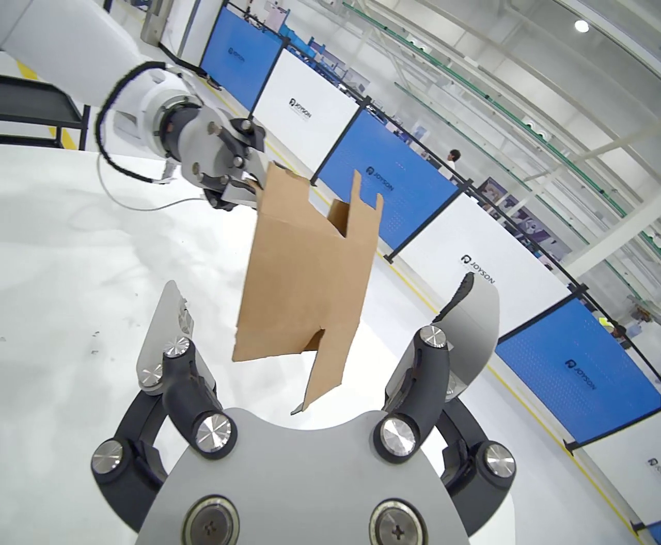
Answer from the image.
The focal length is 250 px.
depth reading for the spot at pixel (259, 108)	3.310m.
the spot at pixel (447, 381) camera depth	0.070m.
the spot at pixel (533, 382) distance to camera	2.518m.
d(the spot at pixel (533, 382), the spot at pixel (503, 302))	0.950m.
viewer distance to the spot at pixel (359, 398)	0.404m.
